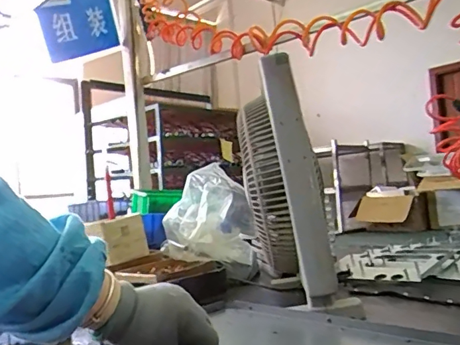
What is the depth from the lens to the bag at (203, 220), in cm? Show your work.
Edges: (212, 162), (212, 259)
Real span across the line of sight: about 21.3 cm
Span in pixels = 259 - 162 = 97 px
Focal length: about 480 px
Depth = focal length * real span / span in pixels = 480 * 21.3 / 97 = 105.4 cm
